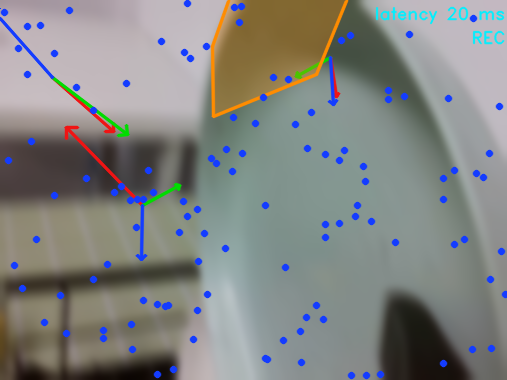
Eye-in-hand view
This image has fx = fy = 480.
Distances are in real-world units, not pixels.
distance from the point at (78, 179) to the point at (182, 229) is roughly 67.9 cm
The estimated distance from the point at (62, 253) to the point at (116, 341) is 14.1 cm.
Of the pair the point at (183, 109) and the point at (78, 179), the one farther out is the point at (78, 179).
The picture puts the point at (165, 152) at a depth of 77.9 cm.
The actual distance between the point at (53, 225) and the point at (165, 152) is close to 25.5 cm.
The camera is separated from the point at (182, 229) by 61.4 cm.
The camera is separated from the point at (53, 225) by 56.6 cm.
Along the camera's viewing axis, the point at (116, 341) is 43.9 cm out.
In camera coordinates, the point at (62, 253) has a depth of 52.7 cm.
